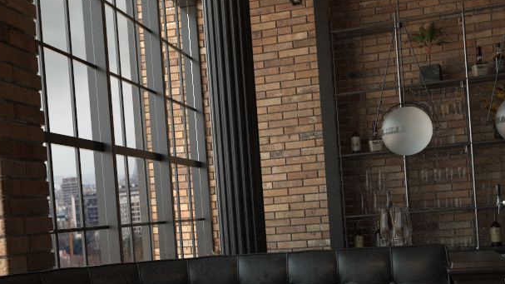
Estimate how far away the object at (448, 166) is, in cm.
679.0
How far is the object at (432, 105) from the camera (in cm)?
681.4
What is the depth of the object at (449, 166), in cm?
663.5
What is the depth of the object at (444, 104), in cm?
678.1
